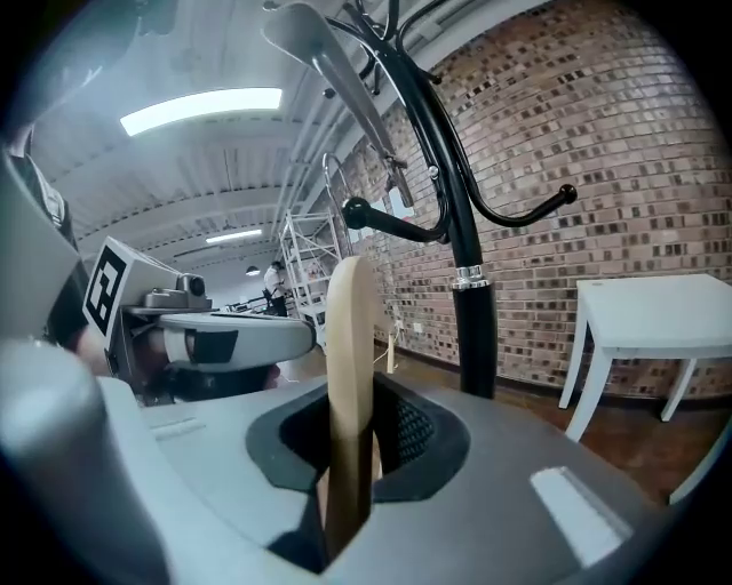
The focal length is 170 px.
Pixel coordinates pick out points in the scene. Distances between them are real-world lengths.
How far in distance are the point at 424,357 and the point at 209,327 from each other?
1725 millimetres

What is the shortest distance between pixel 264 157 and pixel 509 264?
120.74 inches

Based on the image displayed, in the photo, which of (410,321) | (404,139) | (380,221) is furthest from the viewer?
(410,321)

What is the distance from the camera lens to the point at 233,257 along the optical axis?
4.364 m

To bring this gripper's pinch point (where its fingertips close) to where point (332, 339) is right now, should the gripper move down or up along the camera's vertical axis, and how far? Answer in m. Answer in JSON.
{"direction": "up", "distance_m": 0.029}

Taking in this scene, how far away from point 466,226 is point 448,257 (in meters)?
1.098

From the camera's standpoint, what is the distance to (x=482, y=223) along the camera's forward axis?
887 mm

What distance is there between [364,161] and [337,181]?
0.583 metres

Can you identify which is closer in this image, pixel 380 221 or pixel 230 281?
pixel 380 221

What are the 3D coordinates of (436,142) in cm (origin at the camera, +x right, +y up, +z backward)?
(8.0, 16.2, -15.1)

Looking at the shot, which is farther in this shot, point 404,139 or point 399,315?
point 399,315

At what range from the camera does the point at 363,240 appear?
190.1cm

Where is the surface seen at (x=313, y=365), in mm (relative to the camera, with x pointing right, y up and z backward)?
(-617, -954, -1984)

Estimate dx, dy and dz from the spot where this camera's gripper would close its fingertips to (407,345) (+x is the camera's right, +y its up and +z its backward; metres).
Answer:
(0.458, -0.550, -1.610)

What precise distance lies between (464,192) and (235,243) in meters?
5.823

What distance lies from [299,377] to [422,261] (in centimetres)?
176.8

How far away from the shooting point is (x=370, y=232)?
5.794ft

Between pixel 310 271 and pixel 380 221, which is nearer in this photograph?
pixel 380 221

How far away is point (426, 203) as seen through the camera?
116.3 centimetres

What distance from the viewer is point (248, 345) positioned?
3.68 inches

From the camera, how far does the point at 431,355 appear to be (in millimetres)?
1466

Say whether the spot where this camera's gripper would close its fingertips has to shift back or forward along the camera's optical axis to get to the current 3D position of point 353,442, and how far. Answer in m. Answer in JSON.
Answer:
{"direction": "back", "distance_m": 0.032}

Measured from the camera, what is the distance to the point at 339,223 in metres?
2.243

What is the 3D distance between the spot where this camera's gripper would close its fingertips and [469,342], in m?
0.147

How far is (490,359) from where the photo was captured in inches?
6.70

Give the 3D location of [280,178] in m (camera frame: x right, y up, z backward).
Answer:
(-1.486, 1.945, -2.623)

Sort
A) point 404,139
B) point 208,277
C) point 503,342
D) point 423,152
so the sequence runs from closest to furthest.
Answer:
point 423,152, point 503,342, point 404,139, point 208,277
